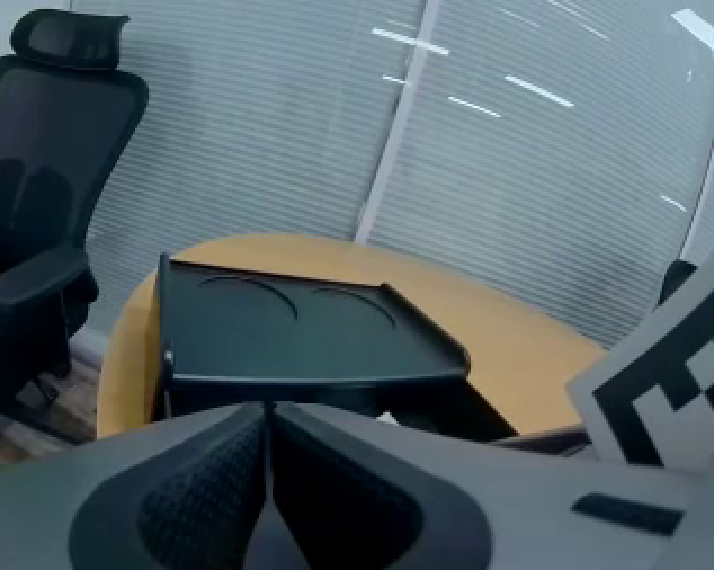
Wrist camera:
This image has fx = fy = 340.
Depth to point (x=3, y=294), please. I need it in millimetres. About 301 millimetres
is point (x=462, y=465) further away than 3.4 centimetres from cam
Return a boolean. True
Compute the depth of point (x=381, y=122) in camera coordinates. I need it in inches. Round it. About 33 inches
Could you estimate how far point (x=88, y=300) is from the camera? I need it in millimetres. About 664 millimetres
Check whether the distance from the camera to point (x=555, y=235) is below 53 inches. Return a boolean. True
